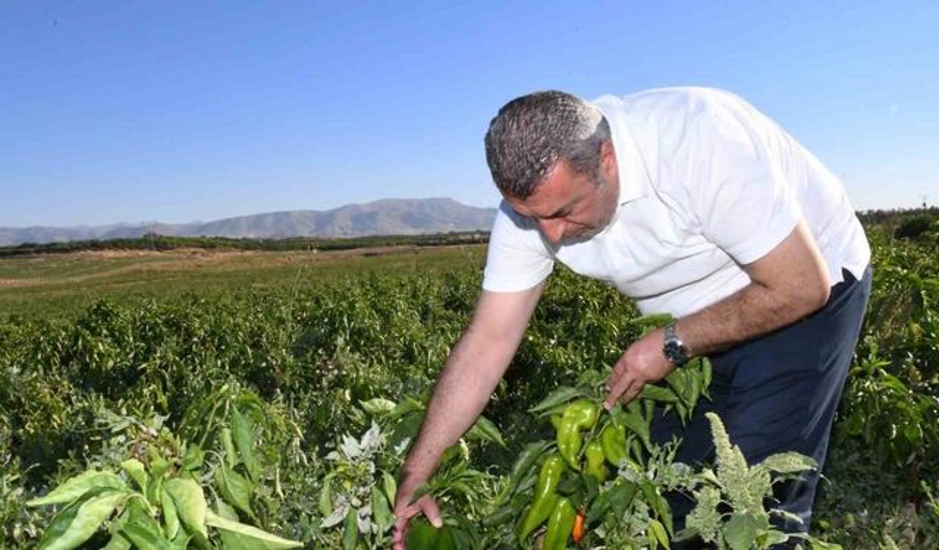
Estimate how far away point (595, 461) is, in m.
1.89
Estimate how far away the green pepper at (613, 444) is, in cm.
190.6
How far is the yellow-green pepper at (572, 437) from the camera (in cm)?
189.6
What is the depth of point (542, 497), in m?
1.89
